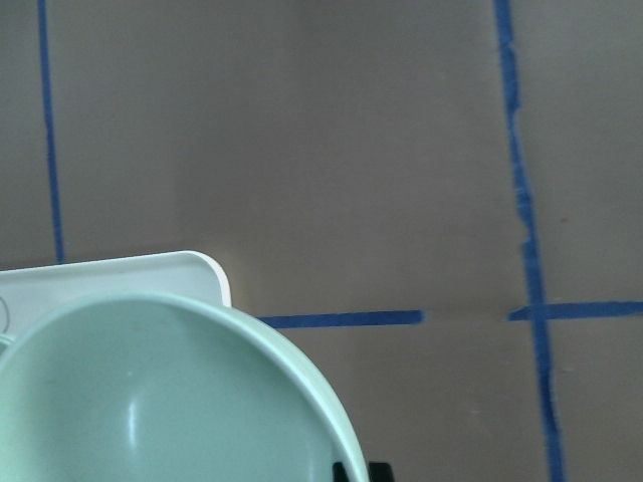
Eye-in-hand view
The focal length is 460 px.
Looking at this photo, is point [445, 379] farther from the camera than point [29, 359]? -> Yes
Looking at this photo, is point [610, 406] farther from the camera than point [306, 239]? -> No
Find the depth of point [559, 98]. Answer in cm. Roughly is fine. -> Approximately 30 cm
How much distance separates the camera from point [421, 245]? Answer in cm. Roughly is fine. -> Approximately 32 cm
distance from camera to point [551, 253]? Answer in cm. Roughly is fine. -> Approximately 30 cm
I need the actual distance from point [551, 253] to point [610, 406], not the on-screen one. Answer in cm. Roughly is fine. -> Approximately 10 cm
